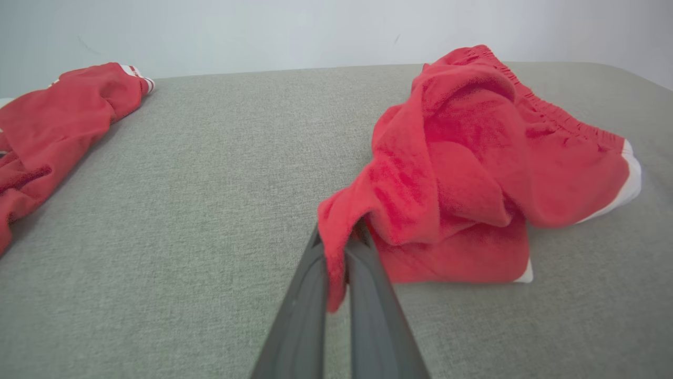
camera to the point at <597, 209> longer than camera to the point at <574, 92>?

No.

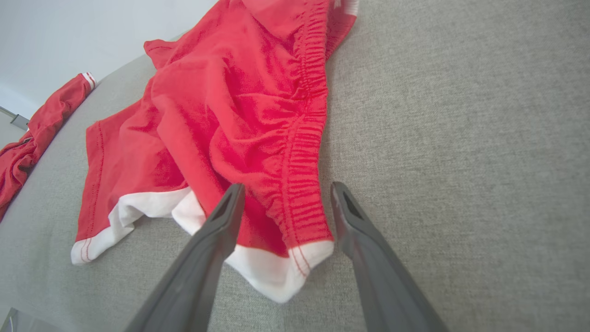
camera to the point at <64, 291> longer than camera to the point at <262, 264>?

Yes.

